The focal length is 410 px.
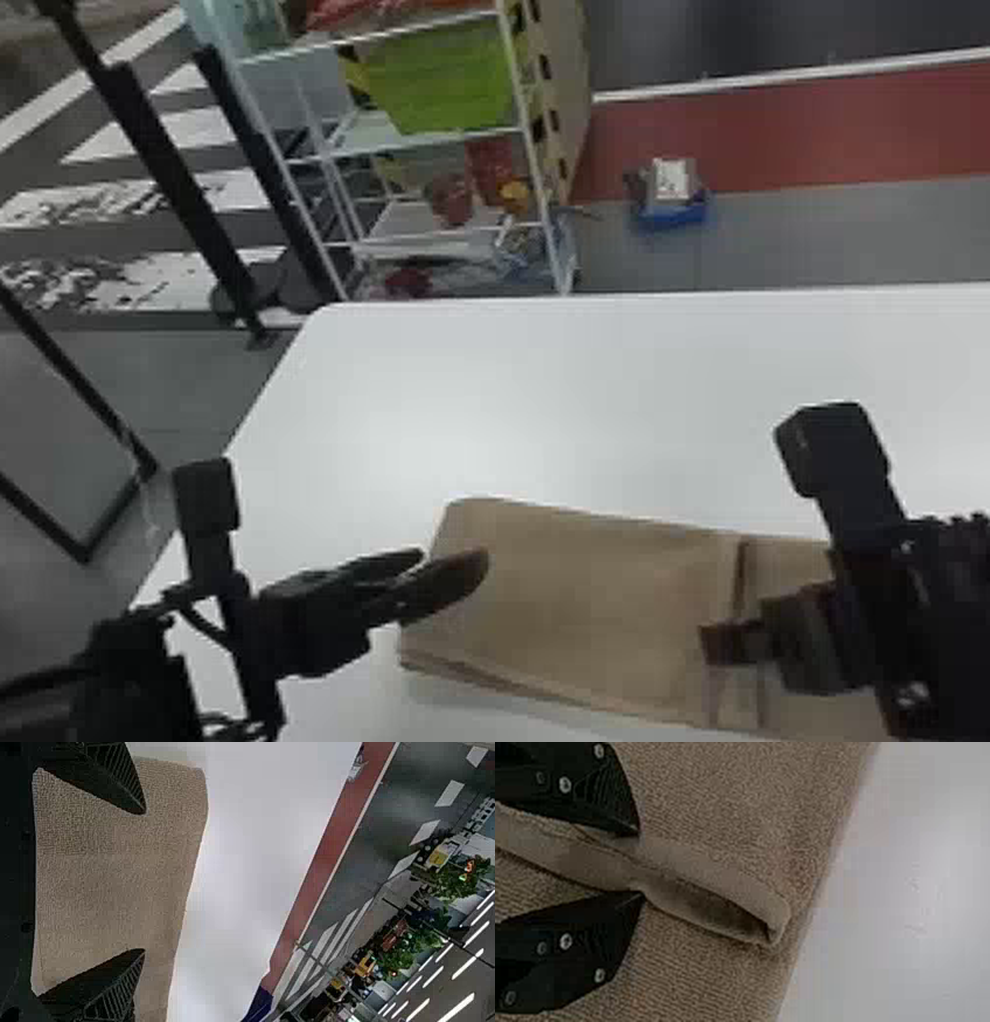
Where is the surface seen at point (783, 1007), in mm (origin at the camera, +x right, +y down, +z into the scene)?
(22, 65, 216)

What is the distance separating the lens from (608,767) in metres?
0.172

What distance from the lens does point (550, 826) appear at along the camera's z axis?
8.03 inches

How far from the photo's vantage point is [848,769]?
25.0 cm

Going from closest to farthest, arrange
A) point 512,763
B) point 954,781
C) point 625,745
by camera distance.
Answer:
point 512,763 → point 625,745 → point 954,781

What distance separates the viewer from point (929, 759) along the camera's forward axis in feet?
0.948

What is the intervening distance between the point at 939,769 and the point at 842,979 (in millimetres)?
175

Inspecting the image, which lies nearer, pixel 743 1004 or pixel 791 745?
pixel 743 1004

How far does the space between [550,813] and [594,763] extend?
2.5cm

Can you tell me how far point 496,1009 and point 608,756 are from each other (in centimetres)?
10.0

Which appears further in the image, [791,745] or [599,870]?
[791,745]

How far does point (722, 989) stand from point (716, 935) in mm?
26

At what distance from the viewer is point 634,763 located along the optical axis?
21.8 cm

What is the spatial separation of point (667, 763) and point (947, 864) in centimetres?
19.4

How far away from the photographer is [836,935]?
0.234 meters

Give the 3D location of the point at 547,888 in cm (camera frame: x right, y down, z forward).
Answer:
(-9.0, 0.2, 20.2)

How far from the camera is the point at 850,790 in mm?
248

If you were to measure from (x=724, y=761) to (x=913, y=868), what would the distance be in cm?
13.8

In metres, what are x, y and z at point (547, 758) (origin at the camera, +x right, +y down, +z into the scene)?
(-0.066, -0.042, 0.144)

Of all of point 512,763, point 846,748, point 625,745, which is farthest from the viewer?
point 846,748

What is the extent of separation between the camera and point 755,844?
0.721 ft

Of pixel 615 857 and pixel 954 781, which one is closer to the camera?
pixel 615 857

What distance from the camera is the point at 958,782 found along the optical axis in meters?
0.293
